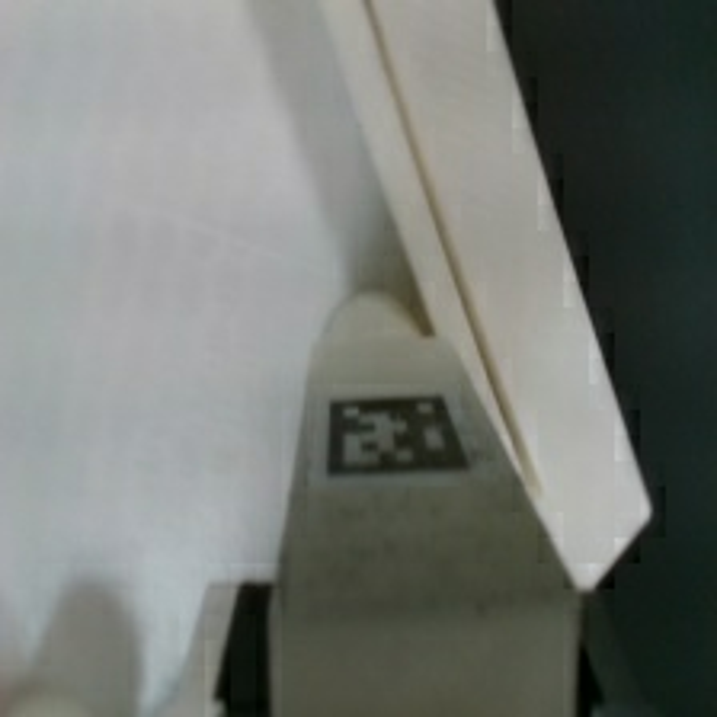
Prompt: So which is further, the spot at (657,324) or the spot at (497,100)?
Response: the spot at (657,324)

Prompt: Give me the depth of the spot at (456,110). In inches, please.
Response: 4.1 inches

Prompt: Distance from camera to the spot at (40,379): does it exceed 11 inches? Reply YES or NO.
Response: NO

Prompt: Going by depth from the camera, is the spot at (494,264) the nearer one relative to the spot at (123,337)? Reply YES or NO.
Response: YES

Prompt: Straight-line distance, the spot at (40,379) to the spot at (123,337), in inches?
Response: 0.9 inches

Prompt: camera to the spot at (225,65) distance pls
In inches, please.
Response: 4.9 inches

